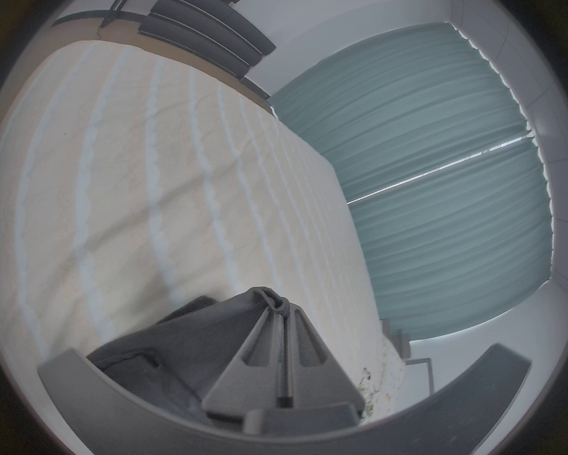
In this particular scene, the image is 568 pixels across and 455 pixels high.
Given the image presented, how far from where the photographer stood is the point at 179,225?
15.5 cm

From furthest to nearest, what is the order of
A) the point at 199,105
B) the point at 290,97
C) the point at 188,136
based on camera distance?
the point at 290,97
the point at 199,105
the point at 188,136

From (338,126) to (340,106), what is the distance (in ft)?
0.753

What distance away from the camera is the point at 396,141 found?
3.513 ft

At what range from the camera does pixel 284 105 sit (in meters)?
1.602

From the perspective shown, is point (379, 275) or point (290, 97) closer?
point (379, 275)

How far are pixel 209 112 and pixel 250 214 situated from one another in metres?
0.229

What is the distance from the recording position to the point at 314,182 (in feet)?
1.986

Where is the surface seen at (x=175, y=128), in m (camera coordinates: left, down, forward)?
(0.160, -0.148, 0.177)

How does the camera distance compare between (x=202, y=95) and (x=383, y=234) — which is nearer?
(x=202, y=95)

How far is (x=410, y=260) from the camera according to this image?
114.8 cm

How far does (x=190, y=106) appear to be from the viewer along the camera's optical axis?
206 mm

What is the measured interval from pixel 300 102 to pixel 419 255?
6.697 ft

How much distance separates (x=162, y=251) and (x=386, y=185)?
153.7 centimetres

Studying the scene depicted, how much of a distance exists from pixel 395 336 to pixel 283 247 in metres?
1.990

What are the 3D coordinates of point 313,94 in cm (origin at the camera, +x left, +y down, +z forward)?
(-34.7, -150.4, 138.3)

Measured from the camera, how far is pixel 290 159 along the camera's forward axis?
0.487m

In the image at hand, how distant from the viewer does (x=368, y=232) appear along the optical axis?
4.352 ft

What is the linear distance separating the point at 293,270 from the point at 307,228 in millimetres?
142

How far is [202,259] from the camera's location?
0.165 meters

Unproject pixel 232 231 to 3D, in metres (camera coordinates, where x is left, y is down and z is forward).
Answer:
(0.072, 0.006, 0.213)

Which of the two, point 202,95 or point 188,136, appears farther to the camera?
point 202,95

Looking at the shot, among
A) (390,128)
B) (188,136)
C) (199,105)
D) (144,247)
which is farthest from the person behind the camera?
(390,128)
